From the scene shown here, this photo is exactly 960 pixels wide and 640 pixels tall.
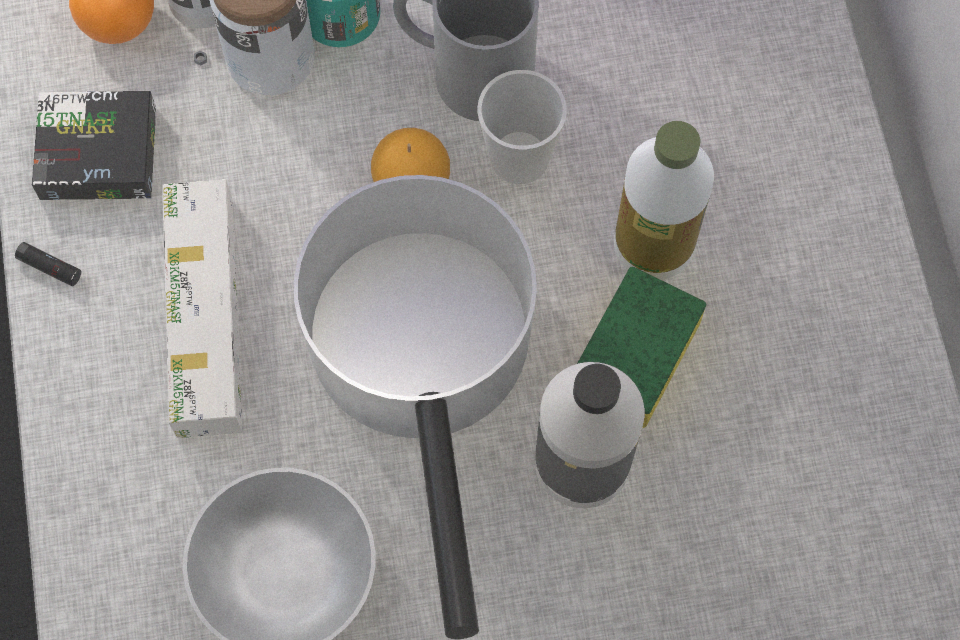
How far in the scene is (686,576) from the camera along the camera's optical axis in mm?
1288

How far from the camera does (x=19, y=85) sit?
4.682 feet

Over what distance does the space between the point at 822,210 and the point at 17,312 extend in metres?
0.616

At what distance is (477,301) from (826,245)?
0.270 m

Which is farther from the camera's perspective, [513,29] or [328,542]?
[513,29]

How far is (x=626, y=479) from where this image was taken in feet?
4.276

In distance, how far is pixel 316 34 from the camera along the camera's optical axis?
142.4cm

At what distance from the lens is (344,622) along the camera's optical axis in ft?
4.087

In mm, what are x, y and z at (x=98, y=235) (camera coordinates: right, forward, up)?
(-291, 1381, 64)

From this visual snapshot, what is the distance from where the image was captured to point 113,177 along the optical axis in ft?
4.486

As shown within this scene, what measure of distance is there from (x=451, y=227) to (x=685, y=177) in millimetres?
205

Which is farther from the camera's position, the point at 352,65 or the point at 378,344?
the point at 352,65

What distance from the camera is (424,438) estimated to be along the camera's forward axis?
1223 mm

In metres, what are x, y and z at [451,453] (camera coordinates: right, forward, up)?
(-0.019, 1.219, -0.090)

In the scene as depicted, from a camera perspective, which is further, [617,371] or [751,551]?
[751,551]

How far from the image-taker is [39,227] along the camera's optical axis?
1.384 m

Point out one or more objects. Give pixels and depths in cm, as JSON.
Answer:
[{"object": "bowl", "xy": [279, 558], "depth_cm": 128.8}, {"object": "bottle", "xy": [664, 201], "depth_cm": 124.9}]

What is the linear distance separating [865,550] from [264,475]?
0.432 m
